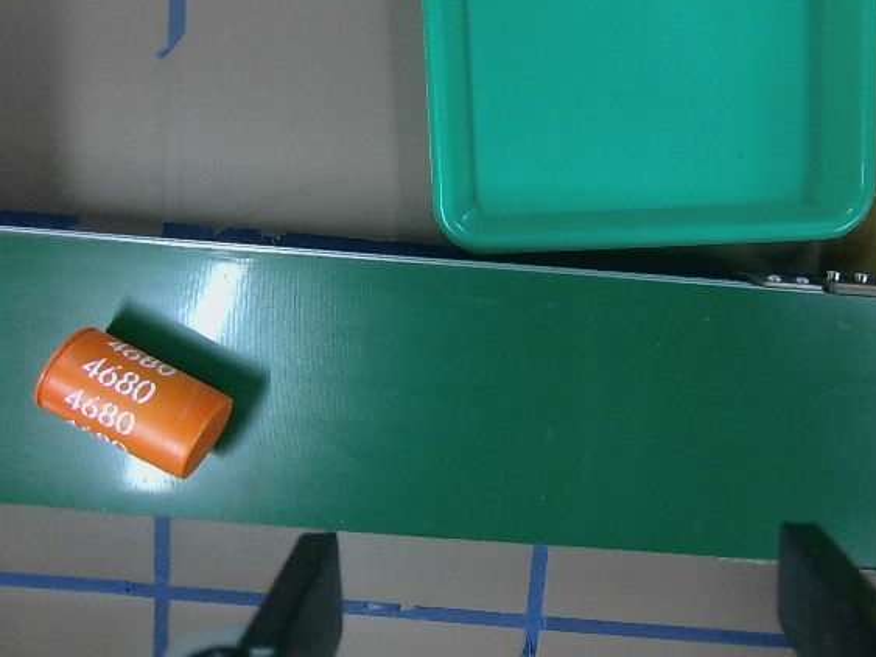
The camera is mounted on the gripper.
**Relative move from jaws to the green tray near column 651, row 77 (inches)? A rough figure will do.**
right by 3, then up by 6, then forward by 11

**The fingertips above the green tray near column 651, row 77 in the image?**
no

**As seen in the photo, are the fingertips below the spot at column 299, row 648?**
no

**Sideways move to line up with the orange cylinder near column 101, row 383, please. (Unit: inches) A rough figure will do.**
left by 8

